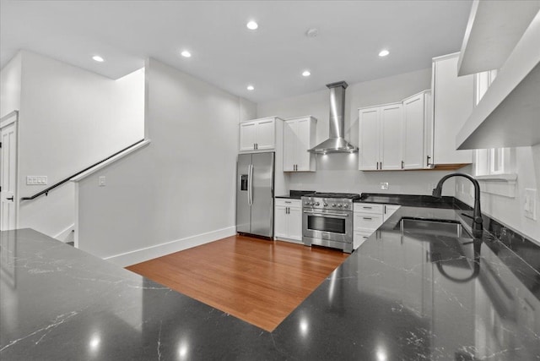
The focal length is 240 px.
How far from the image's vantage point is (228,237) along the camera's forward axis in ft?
15.5

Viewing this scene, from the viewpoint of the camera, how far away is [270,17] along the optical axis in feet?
8.63

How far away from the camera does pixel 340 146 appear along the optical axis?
4.16m

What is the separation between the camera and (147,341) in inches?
17.5

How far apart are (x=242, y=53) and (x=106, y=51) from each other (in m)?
1.88

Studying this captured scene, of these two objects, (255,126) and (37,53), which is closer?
(37,53)

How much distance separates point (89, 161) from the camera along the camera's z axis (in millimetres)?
3838

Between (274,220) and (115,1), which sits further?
(274,220)

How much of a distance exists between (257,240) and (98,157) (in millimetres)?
3099

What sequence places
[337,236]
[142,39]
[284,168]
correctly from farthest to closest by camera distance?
[284,168], [337,236], [142,39]

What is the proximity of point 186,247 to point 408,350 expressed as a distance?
4025 millimetres

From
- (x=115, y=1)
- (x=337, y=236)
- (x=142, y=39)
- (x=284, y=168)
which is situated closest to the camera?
(x=115, y=1)

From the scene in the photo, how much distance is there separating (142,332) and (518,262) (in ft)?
4.05

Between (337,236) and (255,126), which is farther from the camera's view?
(255,126)

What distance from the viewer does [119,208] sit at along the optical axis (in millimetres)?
3230

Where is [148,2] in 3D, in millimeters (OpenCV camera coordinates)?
(-1224, -1791, 2416)

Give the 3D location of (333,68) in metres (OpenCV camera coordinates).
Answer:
(1.01, -1.79, 3.81)

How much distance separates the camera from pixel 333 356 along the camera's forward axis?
0.39 meters

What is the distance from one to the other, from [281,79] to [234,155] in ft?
5.75

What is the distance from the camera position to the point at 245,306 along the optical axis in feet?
7.29

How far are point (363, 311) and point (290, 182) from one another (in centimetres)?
467

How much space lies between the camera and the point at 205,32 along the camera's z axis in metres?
2.91

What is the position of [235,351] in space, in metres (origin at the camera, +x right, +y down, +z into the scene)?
(-0.06, 0.29, 0.40)
